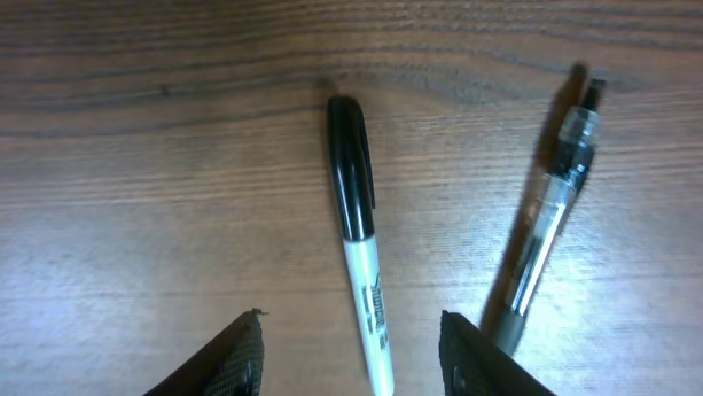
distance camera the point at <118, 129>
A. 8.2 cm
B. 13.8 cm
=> B.
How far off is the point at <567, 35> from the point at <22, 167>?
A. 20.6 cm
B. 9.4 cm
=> A.
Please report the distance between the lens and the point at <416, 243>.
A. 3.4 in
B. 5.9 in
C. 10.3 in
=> B.
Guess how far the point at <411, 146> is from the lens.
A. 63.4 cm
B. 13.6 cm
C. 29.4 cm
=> B.
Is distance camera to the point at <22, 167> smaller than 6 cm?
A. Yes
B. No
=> B.
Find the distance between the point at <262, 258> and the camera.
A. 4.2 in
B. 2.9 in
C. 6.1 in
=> C.
